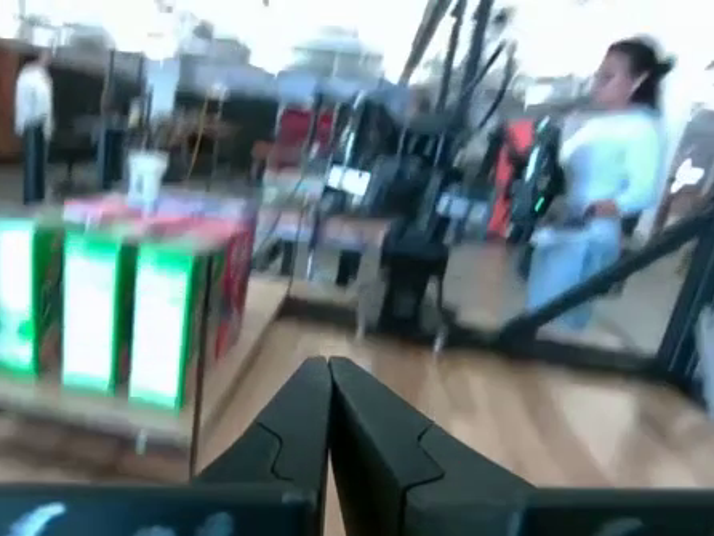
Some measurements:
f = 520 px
Input: I need the width of the green box @ (98, 248).
1) 25 millimetres
2) 49 millimetres
3) 13 millimetres
Output: 2
